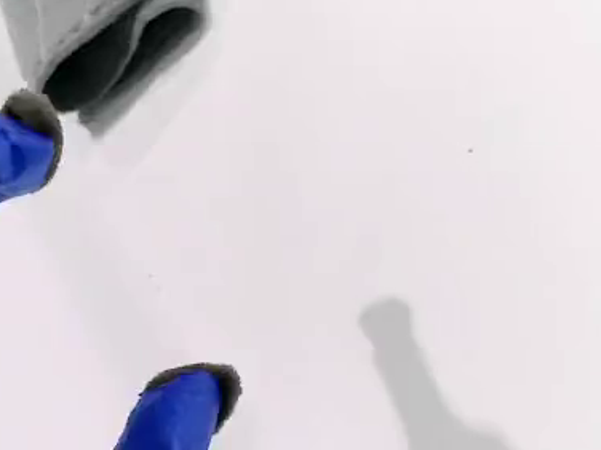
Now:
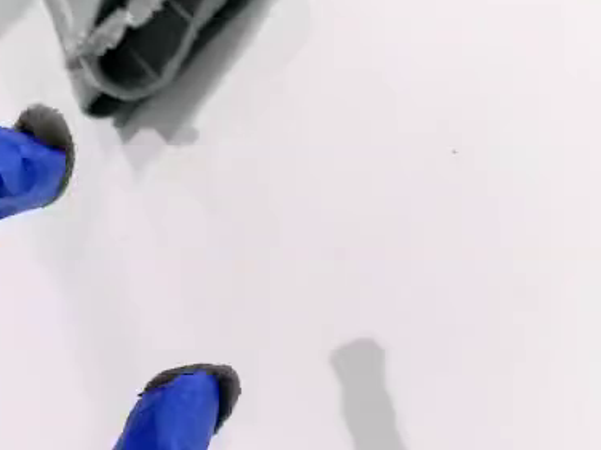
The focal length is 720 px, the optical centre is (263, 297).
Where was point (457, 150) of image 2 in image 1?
[462, 131]
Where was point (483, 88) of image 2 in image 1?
[477, 69]
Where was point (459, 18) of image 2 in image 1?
[442, 5]
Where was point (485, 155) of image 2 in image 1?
[490, 132]
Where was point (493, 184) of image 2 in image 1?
[502, 158]
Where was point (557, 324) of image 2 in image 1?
[586, 280]
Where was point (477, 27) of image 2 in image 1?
[461, 12]
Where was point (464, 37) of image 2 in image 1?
[450, 23]
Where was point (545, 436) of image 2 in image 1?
[592, 383]
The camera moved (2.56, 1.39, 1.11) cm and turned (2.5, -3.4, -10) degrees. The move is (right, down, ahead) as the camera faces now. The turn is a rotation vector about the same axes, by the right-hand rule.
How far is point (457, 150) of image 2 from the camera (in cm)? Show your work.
Match in image 1: (462, 131)
Lens distortion: small
Corrected for the turn = (462, 131) rotated by (-2.5, 3.4, 10) degrees = (530, 202)
Parallax in x = 530 - 457 = 73 px
Pixels from centre = 530 - 263 = 267 px
Depth = (focal length · move right - pixels from centre · move ahead) / parallax = (720 · 2.56 - 267 · 1.11) / 73 = (1843.2 - 296.37) / 73 = 1546.83 / 73 = 21.2 cm
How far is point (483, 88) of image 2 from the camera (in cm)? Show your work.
Match in image 1: (477, 69)
Lens distortion: small
Corrected for the turn = (477, 69) rotated by (-2.5, 3.4, 10) degrees = (556, 143)
Parallax in x = 556 - 483 = 73 px
Pixels from centre = 556 - 263 = 293 px
Depth = (focal length · move right - pixels from centre · move ahead) / parallax = (720 · 2.56 - 293 · 1.11) / 73 = (1843.2 - 325.23) / 73 = 1517.97 / 73 = 20.8 cm
